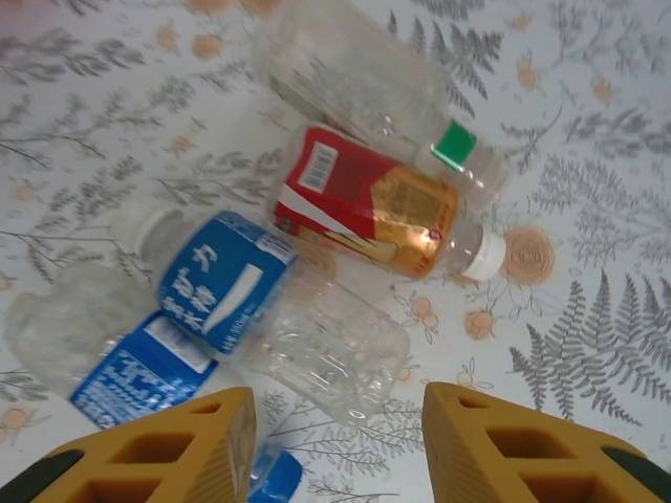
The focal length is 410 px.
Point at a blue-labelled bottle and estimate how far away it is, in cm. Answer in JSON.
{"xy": [221, 277], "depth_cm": 18.8}
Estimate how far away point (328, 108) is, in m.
0.229
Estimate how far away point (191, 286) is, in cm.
18.8
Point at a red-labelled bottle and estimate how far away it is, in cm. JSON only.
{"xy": [362, 204], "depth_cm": 20.5}
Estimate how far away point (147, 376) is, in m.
0.187
